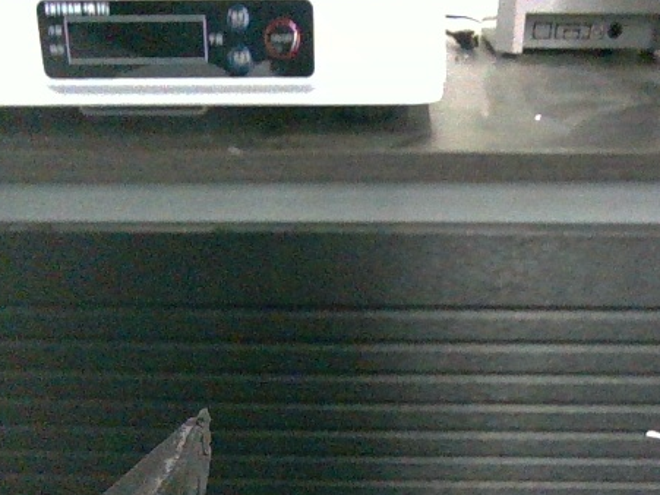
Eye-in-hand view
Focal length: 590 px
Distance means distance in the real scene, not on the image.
The distance of point (56, 15) from point (104, 271) is about 5 in.
Point (56, 15) sits 12 in from the camera.
The direct distance between point (281, 478) and point (32, 274) works out to 8 in.
In the real scene, point (343, 419) and point (69, 305) are separated by 7 in, point to point.
Seen from the camera, point (496, 226) lies at a depth of 12 in.
The estimated depth of point (69, 305) from the camera is 13 in.
Point (343, 419) is at a depth of 14 in.
